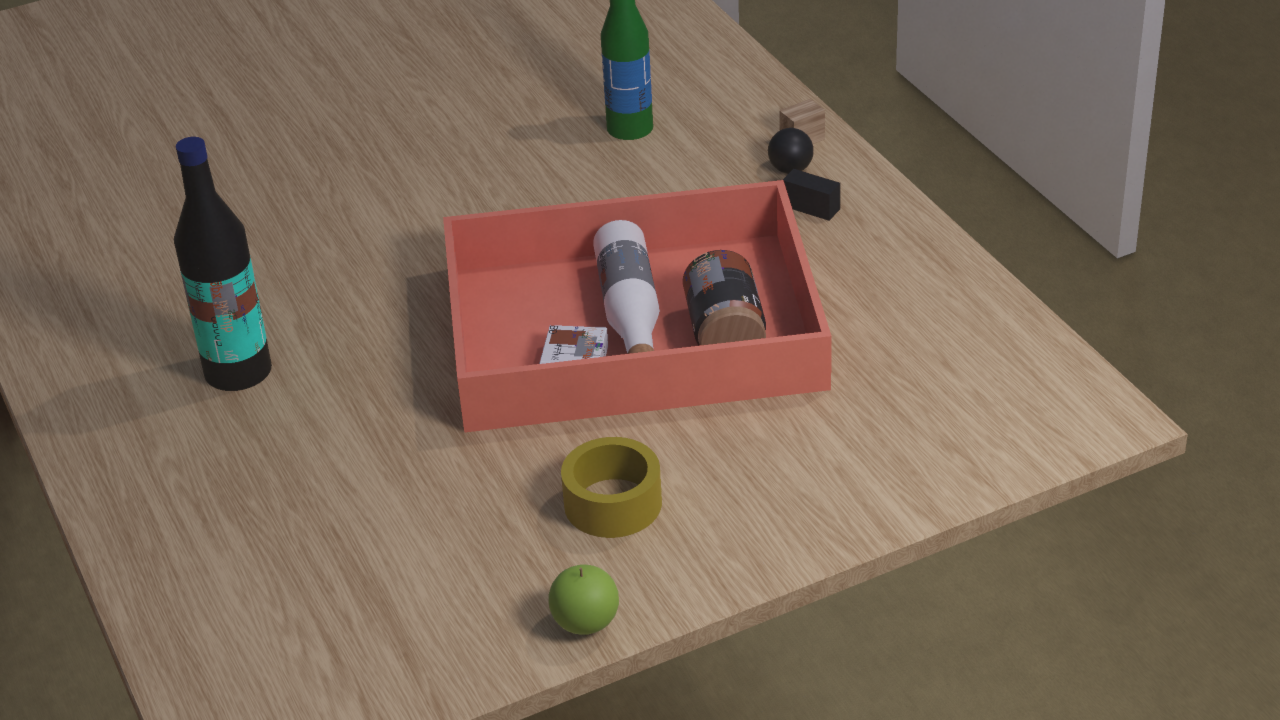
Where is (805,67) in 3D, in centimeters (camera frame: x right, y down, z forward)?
(34.6, -61.1, 452.5)

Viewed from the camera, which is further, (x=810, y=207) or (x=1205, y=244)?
(x=1205, y=244)

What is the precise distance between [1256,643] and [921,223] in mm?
1024

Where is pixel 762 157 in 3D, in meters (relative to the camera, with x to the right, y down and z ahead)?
(0.154, -0.254, 2.715)

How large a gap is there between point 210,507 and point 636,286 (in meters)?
0.53

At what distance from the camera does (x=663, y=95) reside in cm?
284.0

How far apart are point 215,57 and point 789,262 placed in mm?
939

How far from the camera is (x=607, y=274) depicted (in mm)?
2450

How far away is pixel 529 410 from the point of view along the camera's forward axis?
2.32m

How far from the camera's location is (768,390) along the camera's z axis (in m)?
2.35

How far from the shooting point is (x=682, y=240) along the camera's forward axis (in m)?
2.57

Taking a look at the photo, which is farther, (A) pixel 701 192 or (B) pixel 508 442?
(A) pixel 701 192

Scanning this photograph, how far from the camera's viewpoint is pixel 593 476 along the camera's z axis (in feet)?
7.38

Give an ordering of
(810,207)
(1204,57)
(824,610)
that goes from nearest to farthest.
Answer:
(810,207), (824,610), (1204,57)

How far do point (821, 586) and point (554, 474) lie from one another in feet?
1.04

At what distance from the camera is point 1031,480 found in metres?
2.23

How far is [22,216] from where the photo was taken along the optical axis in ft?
8.83
